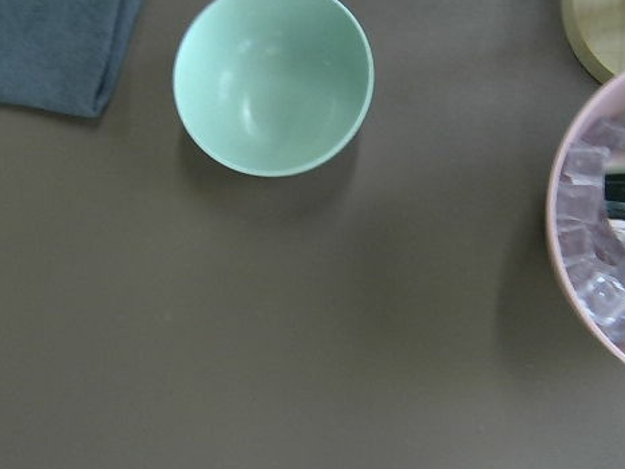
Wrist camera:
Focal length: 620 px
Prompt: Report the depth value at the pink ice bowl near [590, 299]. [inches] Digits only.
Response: 14.0

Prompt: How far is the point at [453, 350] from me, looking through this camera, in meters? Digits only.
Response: 0.423

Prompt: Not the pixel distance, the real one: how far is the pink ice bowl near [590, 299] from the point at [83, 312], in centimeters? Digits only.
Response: 34.8

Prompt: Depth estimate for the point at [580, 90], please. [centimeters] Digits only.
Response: 43.6

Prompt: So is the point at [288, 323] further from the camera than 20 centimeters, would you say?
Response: Yes.

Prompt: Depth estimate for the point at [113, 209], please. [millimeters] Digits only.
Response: 469

